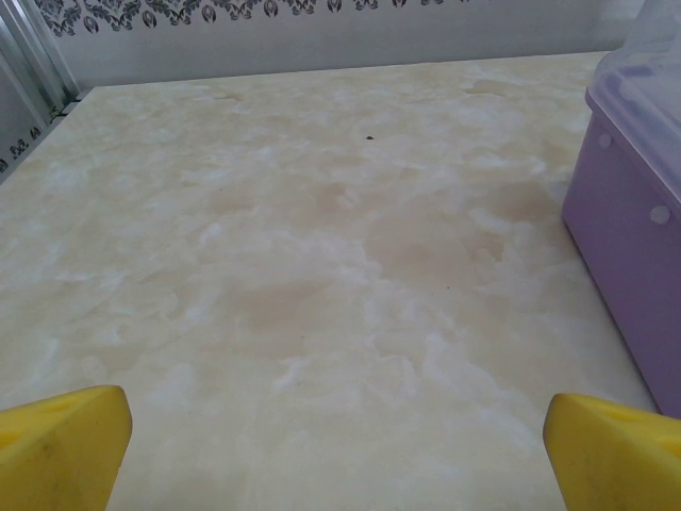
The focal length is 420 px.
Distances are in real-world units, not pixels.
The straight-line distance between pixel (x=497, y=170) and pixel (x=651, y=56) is 3.9 in.
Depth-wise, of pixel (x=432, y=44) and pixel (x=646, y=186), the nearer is pixel (x=646, y=186).
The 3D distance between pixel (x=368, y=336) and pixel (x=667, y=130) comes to 5.2 in.
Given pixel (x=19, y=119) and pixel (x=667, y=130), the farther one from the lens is pixel (x=19, y=119).
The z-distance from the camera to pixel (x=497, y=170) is 10.2 in.
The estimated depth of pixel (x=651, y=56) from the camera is 6.5 in.
